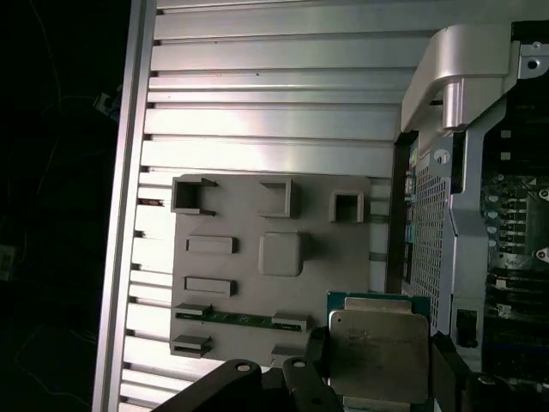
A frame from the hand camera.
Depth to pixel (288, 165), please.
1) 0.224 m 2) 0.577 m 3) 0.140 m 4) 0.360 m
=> 4
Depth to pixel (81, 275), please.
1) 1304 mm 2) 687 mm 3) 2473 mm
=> 1
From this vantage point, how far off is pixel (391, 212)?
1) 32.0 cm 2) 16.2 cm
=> 1
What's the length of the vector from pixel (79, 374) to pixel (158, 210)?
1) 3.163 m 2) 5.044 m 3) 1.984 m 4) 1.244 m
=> 4
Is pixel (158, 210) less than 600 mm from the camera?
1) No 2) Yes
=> 2
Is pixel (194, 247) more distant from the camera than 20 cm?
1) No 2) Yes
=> 2
